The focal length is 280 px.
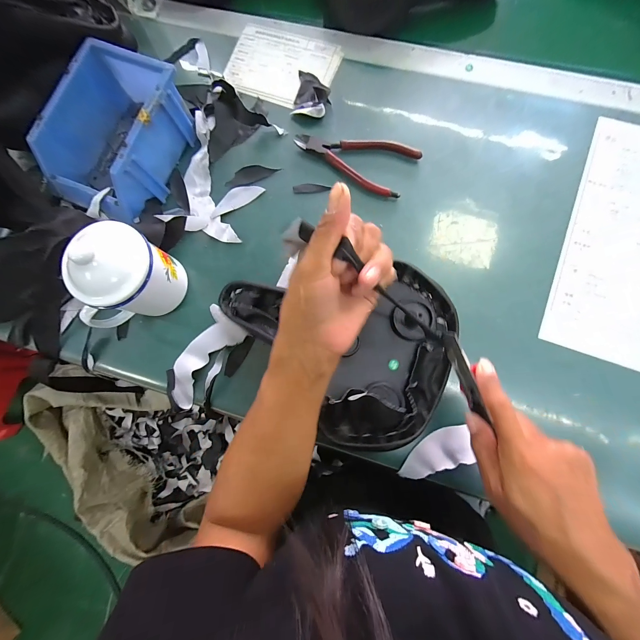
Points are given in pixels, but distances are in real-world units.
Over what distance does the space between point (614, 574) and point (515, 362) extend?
0.196m

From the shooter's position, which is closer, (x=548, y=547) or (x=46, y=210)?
(x=548, y=547)

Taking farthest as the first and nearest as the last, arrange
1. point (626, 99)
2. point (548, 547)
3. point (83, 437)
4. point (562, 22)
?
point (83, 437)
point (562, 22)
point (626, 99)
point (548, 547)

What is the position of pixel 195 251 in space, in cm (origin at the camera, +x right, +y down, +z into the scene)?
(-16.1, -8.9, 35.8)

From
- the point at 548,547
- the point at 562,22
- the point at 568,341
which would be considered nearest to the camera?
the point at 548,547

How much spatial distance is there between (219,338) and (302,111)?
0.316 metres

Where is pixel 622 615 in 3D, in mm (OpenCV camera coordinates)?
(188, 184, 172)

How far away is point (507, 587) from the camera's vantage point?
163 mm

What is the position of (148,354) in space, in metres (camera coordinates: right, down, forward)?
(-0.214, 0.043, 0.345)

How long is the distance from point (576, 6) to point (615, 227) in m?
0.423

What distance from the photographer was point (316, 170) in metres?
0.359

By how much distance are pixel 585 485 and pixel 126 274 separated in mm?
413

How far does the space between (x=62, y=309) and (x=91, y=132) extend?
23.3cm

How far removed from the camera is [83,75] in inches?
13.06

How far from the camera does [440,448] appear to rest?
30.4 cm

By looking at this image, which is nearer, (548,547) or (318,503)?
(548,547)

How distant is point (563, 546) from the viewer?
7.04 inches

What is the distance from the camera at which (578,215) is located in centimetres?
33.4

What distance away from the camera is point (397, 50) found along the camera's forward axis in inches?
15.05

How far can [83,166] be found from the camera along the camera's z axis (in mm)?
362

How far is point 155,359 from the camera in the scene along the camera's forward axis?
34.3cm

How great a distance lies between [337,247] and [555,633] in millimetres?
244
